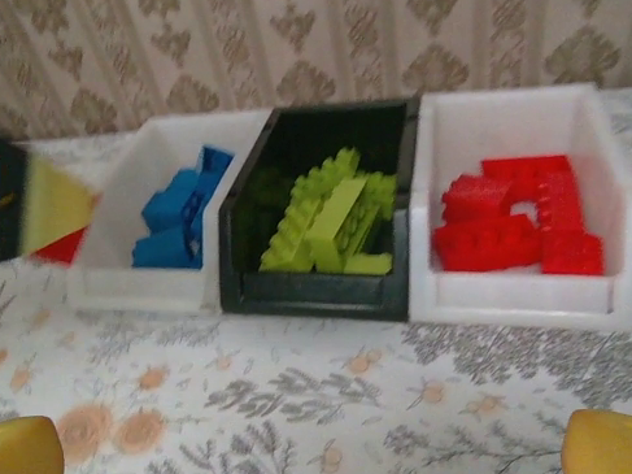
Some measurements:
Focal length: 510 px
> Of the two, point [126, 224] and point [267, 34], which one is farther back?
point [267, 34]
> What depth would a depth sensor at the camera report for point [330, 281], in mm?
around 310 mm
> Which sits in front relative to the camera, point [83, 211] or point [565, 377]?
point [83, 211]
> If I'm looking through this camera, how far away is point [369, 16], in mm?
around 513 mm
